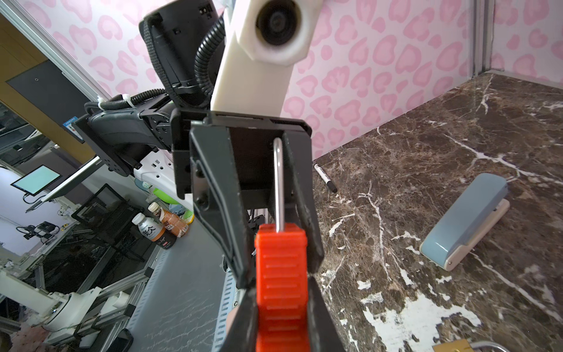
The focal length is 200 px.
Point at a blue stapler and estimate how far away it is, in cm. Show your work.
Position in the image: (481, 206)
Edges: (433, 261), (504, 179)
Size in the image = √((504 - 433)² + (261 - 179)²) = 108 px
Physical size ≈ 15.1 cm
Depth = focal length · physical size / size in the image = 200 · 15.1 / 108 = 28.0 cm
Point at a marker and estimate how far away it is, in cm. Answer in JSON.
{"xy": [323, 175], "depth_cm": 58.6}
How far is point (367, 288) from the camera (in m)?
0.343
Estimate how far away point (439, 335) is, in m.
0.262
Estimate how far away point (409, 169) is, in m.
0.458
